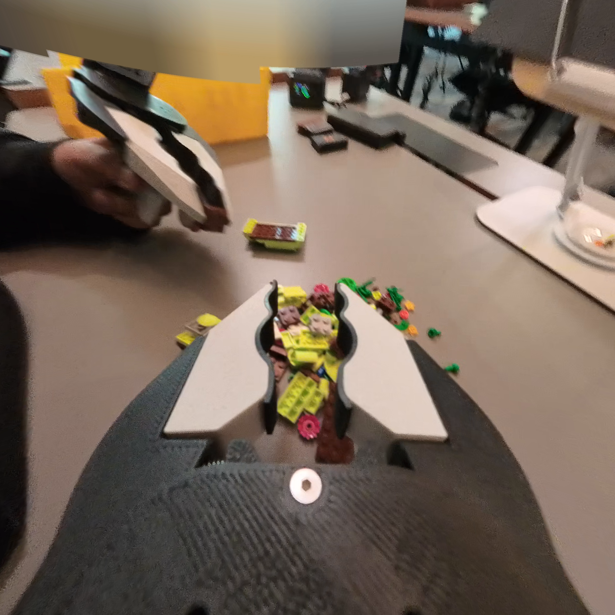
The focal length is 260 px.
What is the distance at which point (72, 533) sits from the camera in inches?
1.84

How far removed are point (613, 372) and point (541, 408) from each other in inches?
3.28

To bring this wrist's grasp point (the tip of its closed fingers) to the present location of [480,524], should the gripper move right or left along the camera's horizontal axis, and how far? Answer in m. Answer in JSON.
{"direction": "right", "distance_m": 0.030}

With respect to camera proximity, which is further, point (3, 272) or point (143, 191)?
point (3, 272)

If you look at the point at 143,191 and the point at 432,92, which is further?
the point at 432,92

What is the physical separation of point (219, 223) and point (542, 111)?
6.852 ft

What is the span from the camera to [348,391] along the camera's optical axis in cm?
7.3

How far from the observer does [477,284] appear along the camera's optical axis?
0.865 ft

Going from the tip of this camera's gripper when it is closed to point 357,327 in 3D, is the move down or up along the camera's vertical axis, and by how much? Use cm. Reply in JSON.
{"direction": "down", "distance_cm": 2.2}

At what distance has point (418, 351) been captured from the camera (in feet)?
0.287

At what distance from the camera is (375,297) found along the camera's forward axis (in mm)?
240

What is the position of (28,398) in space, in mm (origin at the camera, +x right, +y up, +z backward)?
(-192, -63, -177)

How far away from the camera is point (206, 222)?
0.178m

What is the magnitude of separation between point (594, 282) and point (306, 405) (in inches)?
12.78

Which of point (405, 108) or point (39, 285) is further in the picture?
point (405, 108)

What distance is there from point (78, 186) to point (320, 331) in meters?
0.251

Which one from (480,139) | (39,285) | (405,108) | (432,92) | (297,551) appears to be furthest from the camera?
(432,92)

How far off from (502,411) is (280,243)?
23.7 centimetres

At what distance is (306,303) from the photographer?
0.231 metres

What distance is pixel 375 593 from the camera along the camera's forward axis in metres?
0.038

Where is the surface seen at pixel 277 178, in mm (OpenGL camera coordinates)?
(-43, 186, -372)

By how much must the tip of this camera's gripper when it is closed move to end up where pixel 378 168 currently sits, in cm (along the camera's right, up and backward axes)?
(11.1, 20.3, -25.0)

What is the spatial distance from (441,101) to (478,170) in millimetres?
3283

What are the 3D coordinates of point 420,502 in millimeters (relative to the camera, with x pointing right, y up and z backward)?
(21, -36, -48)

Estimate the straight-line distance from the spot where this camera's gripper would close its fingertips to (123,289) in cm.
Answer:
19.0

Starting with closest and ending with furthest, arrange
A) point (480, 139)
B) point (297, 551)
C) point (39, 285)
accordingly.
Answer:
1. point (297, 551)
2. point (39, 285)
3. point (480, 139)

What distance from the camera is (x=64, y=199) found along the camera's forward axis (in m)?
0.244
